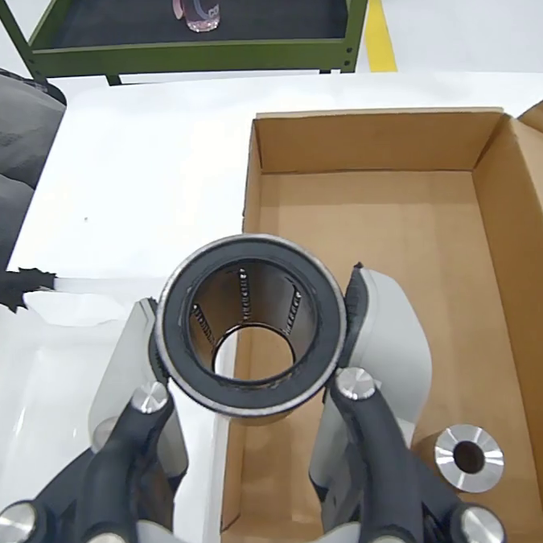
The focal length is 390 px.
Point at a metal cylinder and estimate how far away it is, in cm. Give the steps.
Position in the image: (470, 458)
Endpoints: (440, 431), (497, 483)
Apparent size = sqrt((497 - 440)^2 + (483 - 431)^2) = 77 px
Actual size: about 4.1 cm
Depth = focal length * actual size / apparent size = 390 * 4.1 / 77 = 20.8 cm
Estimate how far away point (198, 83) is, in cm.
45.0
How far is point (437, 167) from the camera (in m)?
0.361
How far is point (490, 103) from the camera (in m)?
0.400
